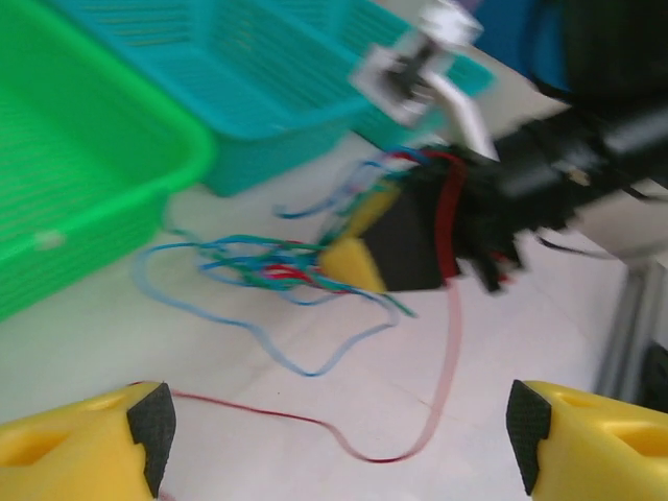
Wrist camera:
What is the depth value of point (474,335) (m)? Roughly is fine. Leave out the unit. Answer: 0.40
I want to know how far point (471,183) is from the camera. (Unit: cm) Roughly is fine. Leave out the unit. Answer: 18
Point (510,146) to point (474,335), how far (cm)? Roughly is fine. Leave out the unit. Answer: 24
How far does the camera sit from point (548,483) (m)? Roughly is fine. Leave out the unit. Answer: 0.08
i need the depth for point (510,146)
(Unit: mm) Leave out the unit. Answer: 205
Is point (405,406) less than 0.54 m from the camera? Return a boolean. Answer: True
